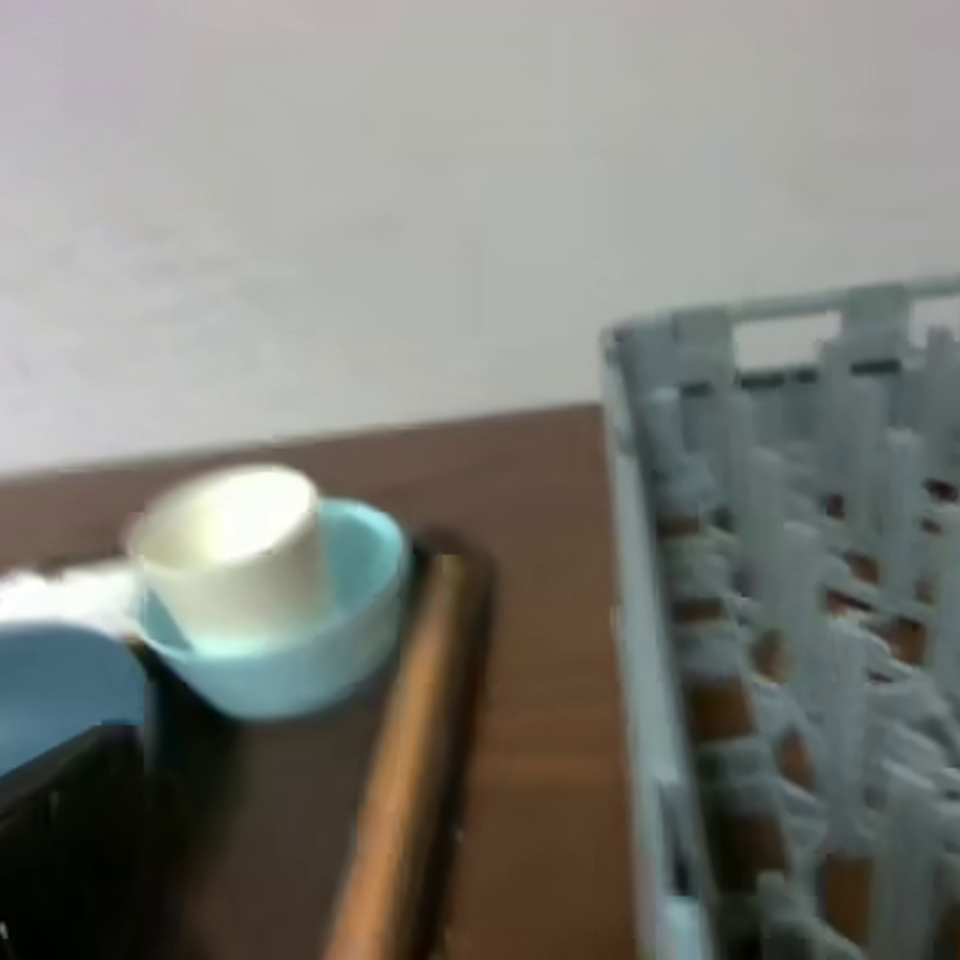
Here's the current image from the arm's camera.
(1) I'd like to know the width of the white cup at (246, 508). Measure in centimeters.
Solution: Roughly 6.8 centimeters.
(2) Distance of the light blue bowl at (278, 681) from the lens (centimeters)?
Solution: Approximately 35.2 centimeters.
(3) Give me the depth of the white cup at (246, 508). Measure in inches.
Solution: Around 14.8 inches.
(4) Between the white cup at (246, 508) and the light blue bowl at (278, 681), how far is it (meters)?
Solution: approx 0.077 meters
